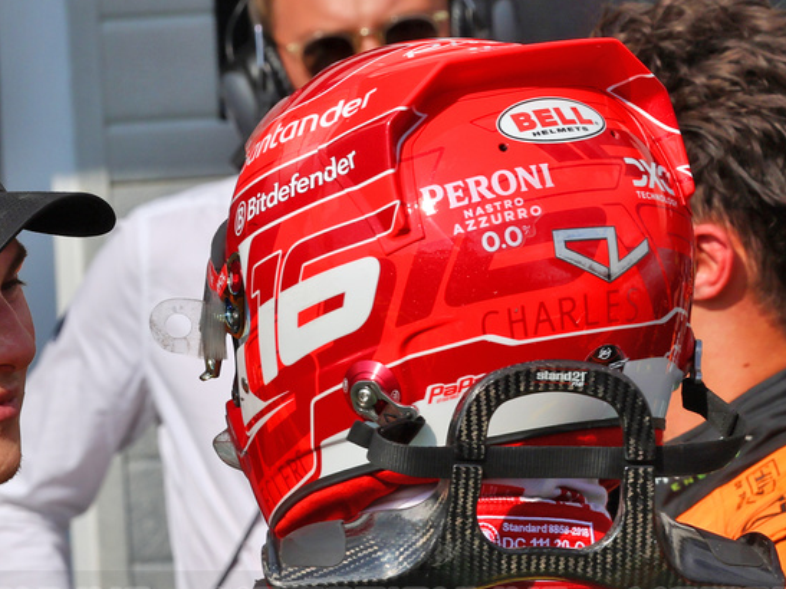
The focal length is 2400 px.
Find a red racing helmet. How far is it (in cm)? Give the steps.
Pixel: (447, 256)
Edge pixels: (232, 417), (667, 98)
Size in pixels = sqrt((667 - 232)^2 + (417 - 98)^2) = 539 px
Actual size: about 27.1 cm
Depth = focal length * actual size / size in pixels = 2400 * 27.1 / 539 = 120.7 cm
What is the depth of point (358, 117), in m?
1.221
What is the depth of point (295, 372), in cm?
122.7
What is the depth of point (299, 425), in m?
1.230
